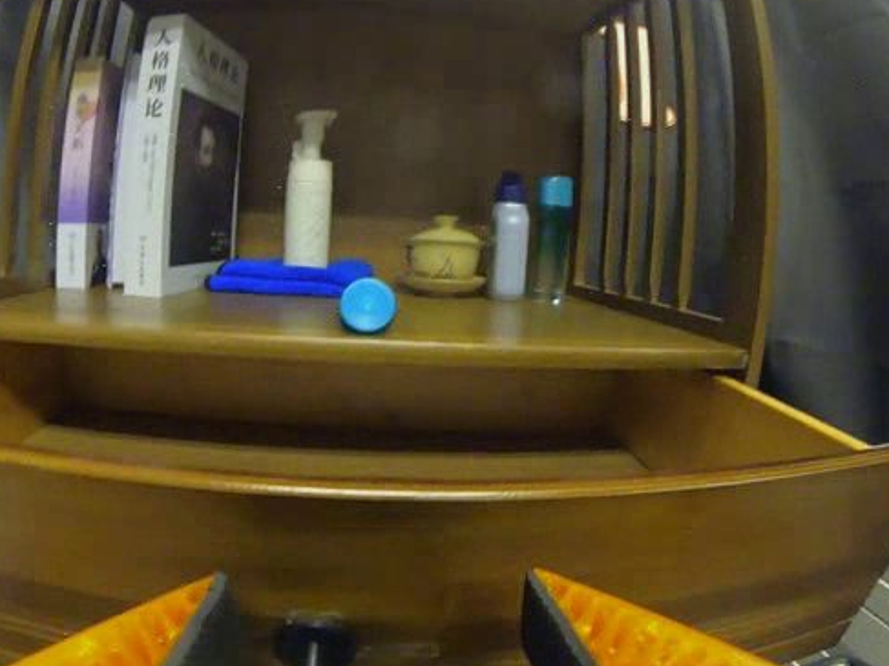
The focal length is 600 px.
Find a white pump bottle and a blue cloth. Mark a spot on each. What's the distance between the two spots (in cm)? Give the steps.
White pump bottle: at (311, 168), depth ≈ 54.2 cm
Blue cloth: at (254, 274), depth ≈ 51.4 cm
Difference across the image ≈ 12.7 cm
Depth difference = 54.2 - 51.4 = 2.8 cm
Distance = sqrt(difference across the image^2 + depth difference^2) = sqrt(12.7^2 + 2.8^2) = 13.0 cm
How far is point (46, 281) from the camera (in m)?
0.464
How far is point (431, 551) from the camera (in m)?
0.147
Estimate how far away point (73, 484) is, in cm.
14.1
